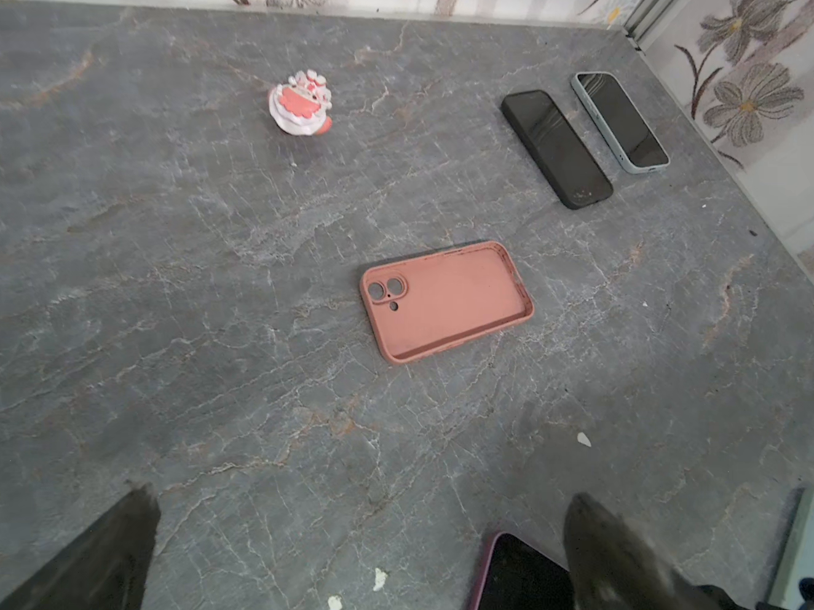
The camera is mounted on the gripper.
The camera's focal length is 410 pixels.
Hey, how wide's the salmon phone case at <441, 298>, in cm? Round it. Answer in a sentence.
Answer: Side to side, the width of the salmon phone case at <441, 298> is about 8cm.
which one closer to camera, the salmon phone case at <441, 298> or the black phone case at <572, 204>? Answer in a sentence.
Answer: Between the salmon phone case at <441, 298> and the black phone case at <572, 204>, the one that comes first in depth is the salmon phone case.
